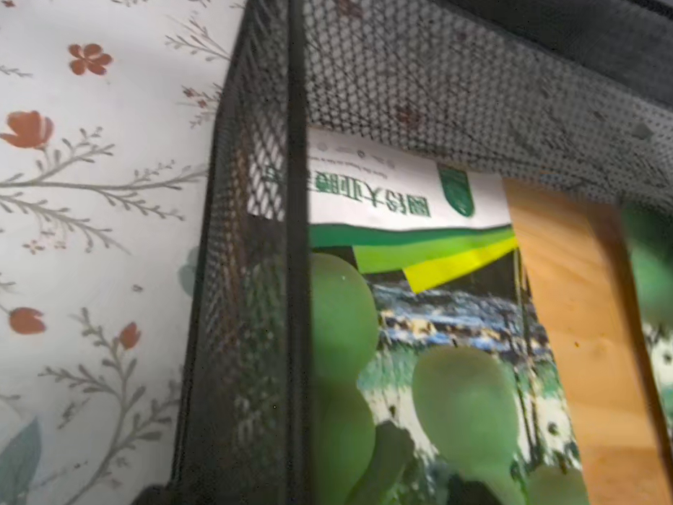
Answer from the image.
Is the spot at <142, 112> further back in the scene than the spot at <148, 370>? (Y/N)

Y

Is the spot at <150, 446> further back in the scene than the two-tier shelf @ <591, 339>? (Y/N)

N

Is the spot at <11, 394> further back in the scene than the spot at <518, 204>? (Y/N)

N

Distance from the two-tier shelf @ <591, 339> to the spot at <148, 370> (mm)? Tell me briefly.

The distance is about 156 mm.

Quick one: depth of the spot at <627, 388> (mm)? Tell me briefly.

The depth is 183 mm.

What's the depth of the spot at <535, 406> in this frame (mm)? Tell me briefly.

166 mm, roughly.

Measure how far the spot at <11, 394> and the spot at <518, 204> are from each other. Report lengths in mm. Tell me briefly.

Somewhere around 187 mm.

